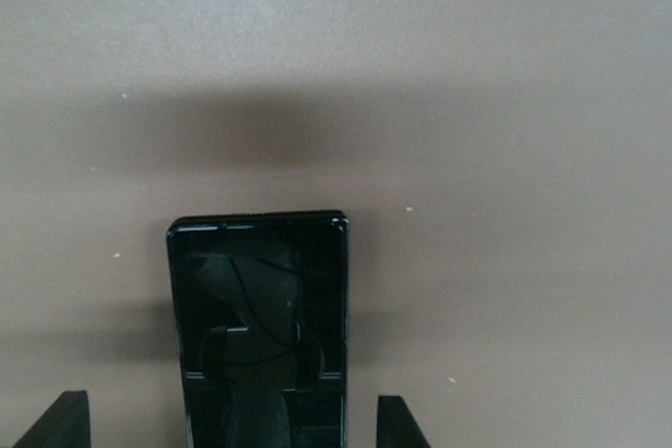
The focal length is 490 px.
### I want to know how far the phone at (261,367) is from the camera. (Unit: inches)
8.1 in

### left/right distance from the fingertips to the phone at (261,367)
(Unit: inches)
right by 0.3 in

